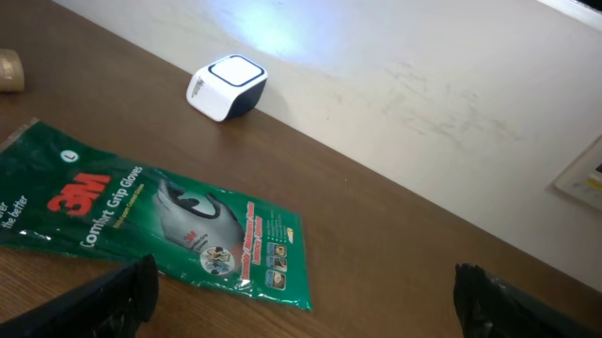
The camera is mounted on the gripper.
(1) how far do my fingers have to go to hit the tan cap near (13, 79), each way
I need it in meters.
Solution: 0.332m left / 0.019m up / 0.287m forward
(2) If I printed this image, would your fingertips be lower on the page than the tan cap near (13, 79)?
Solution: yes
